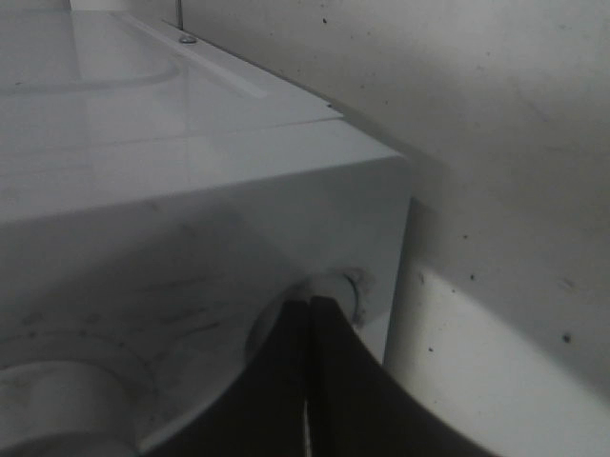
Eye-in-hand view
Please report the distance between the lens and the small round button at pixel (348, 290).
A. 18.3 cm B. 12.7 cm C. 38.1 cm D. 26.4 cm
B
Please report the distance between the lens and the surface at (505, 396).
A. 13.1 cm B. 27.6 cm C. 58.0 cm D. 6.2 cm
A
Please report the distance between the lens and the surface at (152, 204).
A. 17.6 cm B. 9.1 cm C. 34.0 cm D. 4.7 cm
B
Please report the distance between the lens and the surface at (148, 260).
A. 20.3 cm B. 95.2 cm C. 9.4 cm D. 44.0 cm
C
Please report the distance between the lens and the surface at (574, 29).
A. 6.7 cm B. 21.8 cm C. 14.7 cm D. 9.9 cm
D
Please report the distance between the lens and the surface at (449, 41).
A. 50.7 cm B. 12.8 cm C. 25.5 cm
B
